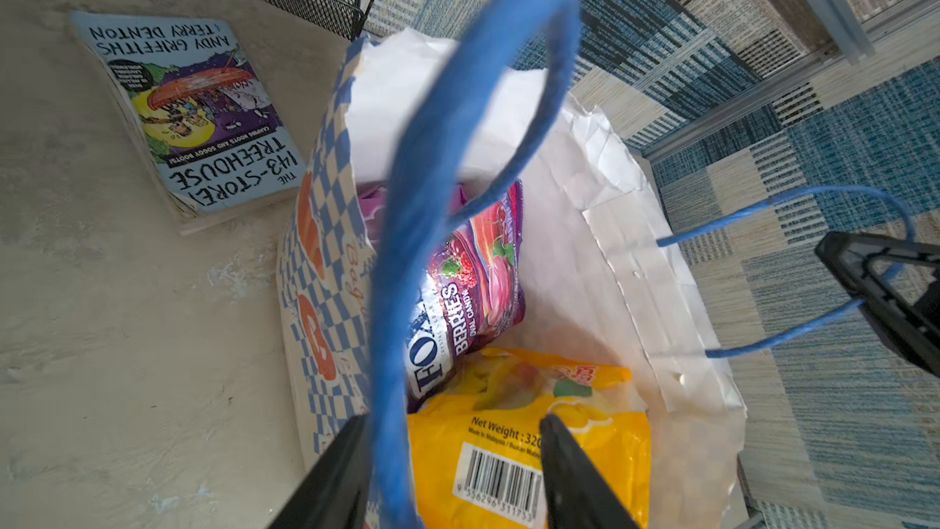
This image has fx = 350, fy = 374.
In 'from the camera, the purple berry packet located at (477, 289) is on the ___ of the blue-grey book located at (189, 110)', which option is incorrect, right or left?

left

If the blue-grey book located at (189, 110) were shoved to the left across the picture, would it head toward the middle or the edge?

the edge

